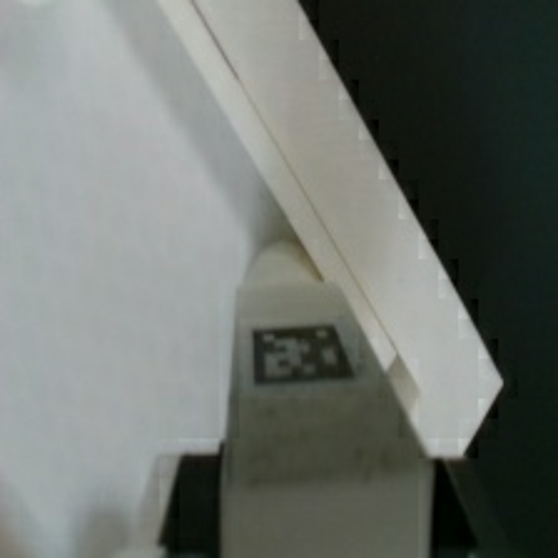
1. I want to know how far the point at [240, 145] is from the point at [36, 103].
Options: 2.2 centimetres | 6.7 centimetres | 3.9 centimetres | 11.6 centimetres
6.7 centimetres
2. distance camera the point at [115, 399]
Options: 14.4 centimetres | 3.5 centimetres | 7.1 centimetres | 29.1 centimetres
14.4 centimetres
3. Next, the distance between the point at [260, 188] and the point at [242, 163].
0.8 centimetres.
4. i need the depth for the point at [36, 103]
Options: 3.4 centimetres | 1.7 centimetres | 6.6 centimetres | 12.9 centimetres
12.9 centimetres
